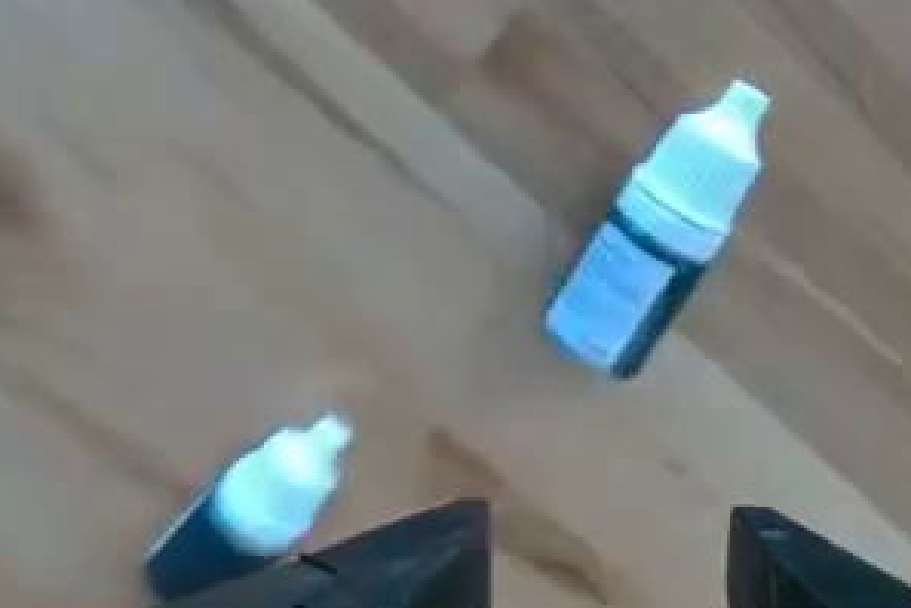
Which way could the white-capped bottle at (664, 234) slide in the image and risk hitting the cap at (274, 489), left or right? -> left
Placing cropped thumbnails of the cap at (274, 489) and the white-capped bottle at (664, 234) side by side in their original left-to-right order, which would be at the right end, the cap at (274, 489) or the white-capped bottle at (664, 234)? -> the white-capped bottle
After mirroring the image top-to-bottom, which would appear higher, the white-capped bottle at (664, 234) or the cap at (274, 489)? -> the cap
